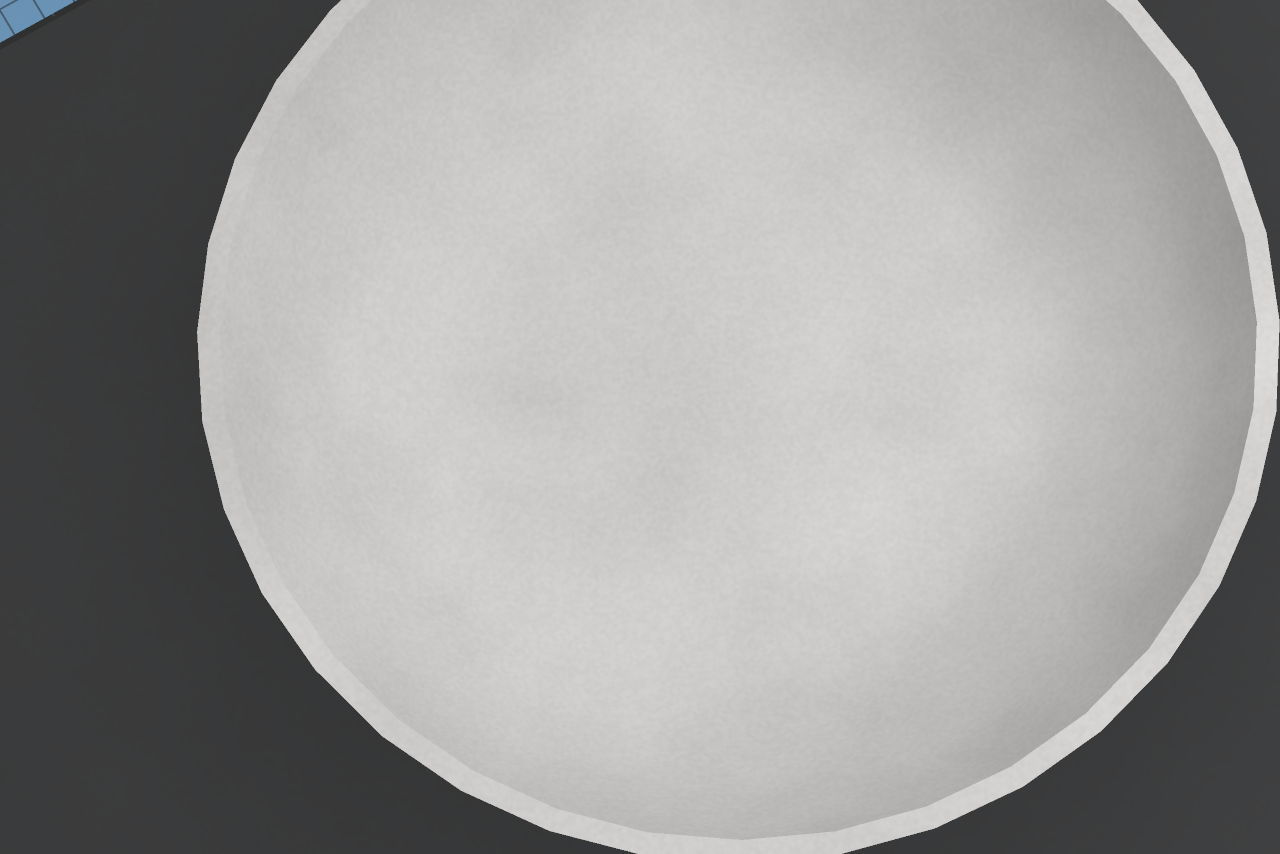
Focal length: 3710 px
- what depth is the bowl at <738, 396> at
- ~513 mm.
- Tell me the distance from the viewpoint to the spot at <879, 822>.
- ~472 mm.
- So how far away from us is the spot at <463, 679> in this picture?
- ~492 mm.
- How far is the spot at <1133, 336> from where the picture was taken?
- ~506 mm.
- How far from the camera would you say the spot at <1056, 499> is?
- ~505 mm.
